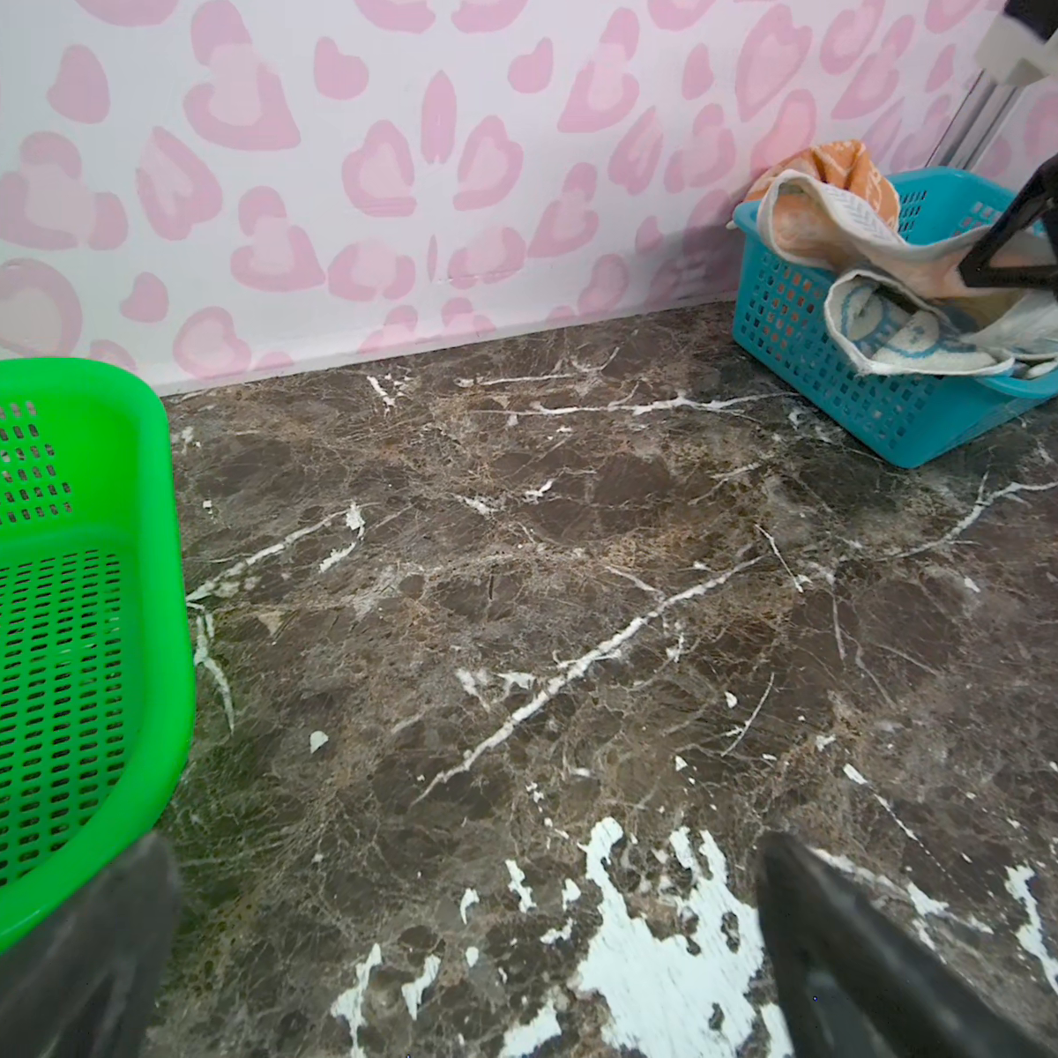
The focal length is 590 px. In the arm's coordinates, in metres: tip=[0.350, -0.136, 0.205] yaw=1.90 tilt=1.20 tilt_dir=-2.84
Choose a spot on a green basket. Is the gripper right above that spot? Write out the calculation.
Green basket: pixel (148, 549)
Where the gripper would land: (411, 1010)
Gap right in the image ~ -0.119 m
Gap up in the image ~ 0.135 m
Image right, in the arm's axes = (cos(yaw), sin(yaw)) = (cos(1.90), sin(1.90)) = (-0.323, 0.946)
Image up, in the arm's axes = (-sin(yaw), cos(yaw)) = (-0.946, -0.323)
Move = gap right * image right + gap up * image up = -0.119 * (-0.323, 0.946) + 0.135 * (-0.946, -0.323) = (-0.089, -0.156) m
Target = tip + move = (0.350, -0.136) + (-0.089, -0.156) = (0.261, -0.292) m
Distance to move = sqrt((-0.089)**2 + (-0.156)**2) = 0.180 m
Lined up (within 0.02 m)? 0.180 >= 0.02, so no
